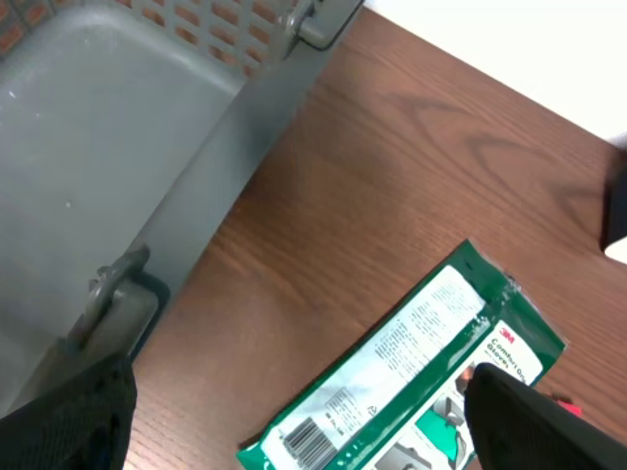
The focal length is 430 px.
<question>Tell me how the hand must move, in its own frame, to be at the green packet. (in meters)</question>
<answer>Right by 0.069 m, down by 0.222 m, forward by 0.182 m.</answer>
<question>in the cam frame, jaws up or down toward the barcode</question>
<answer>Down.</answer>
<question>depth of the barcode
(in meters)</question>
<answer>0.345 m.</answer>
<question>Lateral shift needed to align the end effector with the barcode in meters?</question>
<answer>Right by 0.011 m.</answer>
